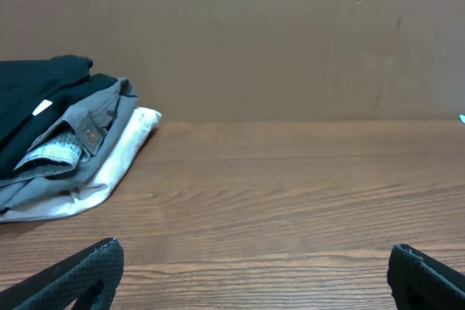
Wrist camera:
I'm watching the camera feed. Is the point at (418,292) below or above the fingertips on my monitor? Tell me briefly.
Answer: In the picture, the point at (418,292) is below the fingertips.
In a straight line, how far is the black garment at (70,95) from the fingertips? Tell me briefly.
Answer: Close to 15.2 inches.
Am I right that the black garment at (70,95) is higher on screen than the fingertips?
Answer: Yes.
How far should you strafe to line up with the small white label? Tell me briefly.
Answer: Should be 10.3 inches left.
